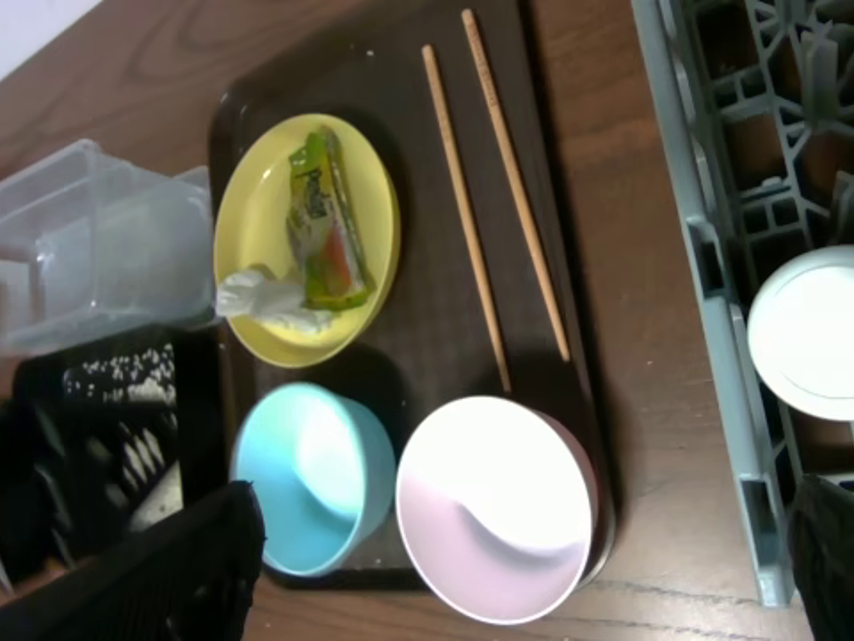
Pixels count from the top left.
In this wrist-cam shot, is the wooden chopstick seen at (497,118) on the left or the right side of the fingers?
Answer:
To bring the tool in line with the wooden chopstick seen at (497,118), nudge it left.
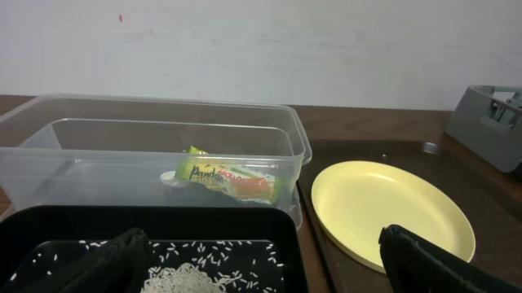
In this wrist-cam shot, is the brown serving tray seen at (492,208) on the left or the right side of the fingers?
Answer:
To bring the tool in line with the brown serving tray seen at (492,208), nudge it right.
